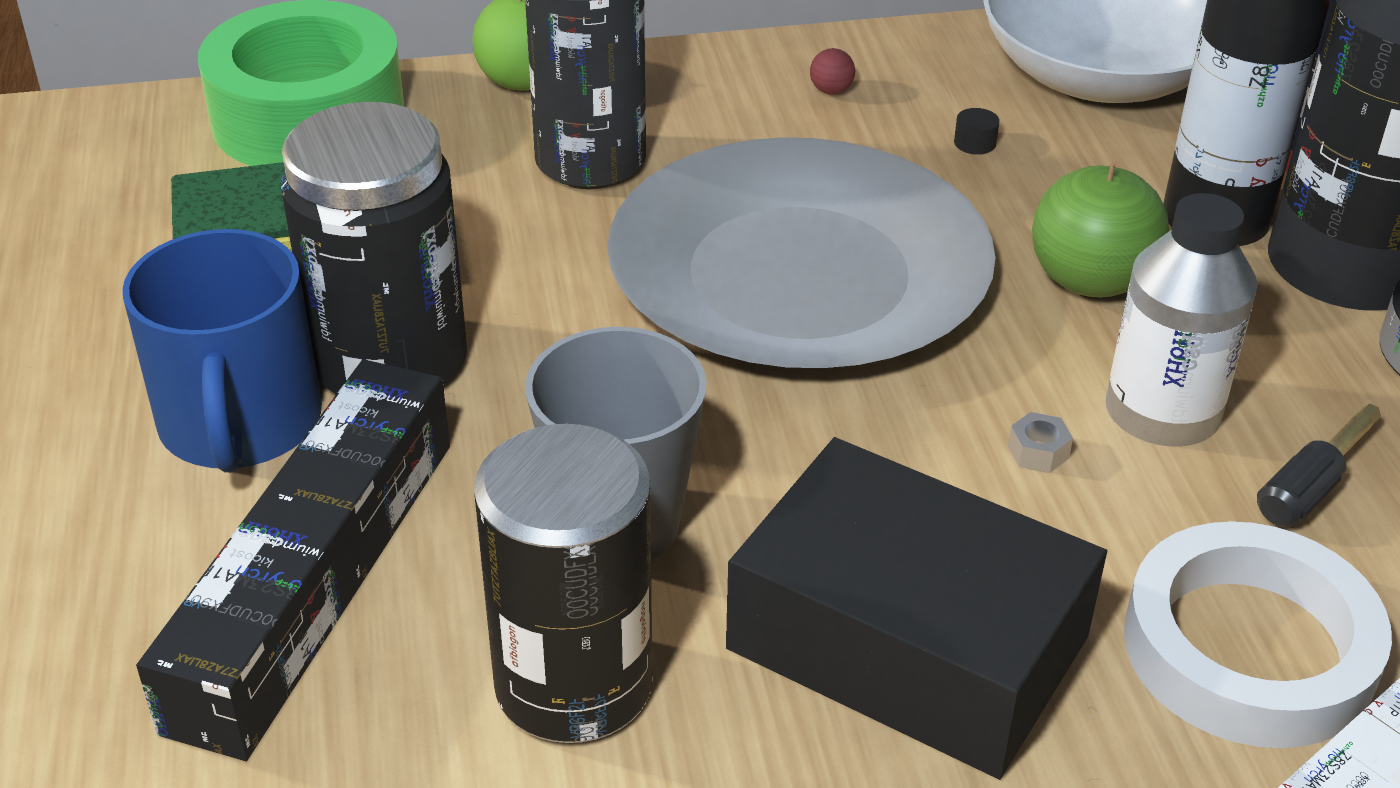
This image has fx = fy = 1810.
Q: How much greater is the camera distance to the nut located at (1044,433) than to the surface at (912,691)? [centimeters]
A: 15.0cm.
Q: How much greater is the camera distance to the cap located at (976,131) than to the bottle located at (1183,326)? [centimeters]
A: 22.7cm.
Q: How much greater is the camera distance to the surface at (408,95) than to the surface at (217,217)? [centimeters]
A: 16.0cm.
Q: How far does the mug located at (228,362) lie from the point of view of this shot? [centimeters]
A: 81.5cm.
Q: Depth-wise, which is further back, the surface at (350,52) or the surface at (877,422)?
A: The surface at (350,52).
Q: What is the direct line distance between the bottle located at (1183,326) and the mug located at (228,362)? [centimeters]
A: 43.5cm.
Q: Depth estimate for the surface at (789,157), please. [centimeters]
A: 102.9cm.
